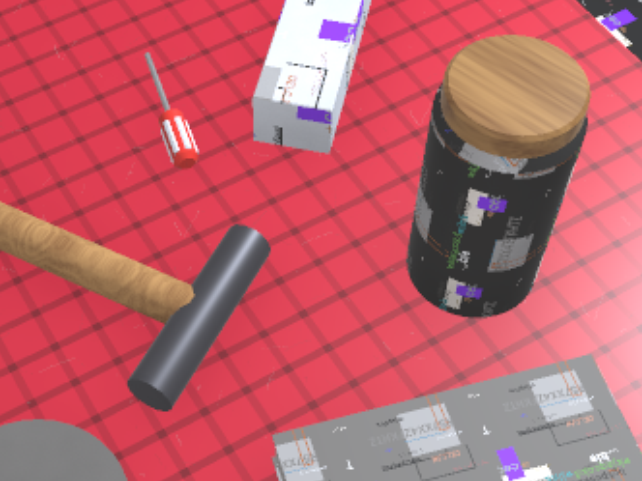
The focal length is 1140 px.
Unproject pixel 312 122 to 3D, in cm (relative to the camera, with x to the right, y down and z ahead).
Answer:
(-0.5, -6.8, 67.4)

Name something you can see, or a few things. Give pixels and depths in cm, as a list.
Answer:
- hammer (57, 252): 61.6 cm
- screwdriver (175, 128): 68.2 cm

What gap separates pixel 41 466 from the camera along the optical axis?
0.562m

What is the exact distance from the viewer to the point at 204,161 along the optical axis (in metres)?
0.688

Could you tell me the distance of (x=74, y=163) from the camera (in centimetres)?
68.4

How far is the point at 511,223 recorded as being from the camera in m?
0.554

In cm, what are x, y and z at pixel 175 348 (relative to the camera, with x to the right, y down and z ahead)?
(-7.5, 5.5, 58.0)

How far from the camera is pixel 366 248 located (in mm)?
654

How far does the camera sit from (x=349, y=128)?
2.320ft

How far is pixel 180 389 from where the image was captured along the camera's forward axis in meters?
0.579

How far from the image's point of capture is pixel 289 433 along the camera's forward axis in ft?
1.818
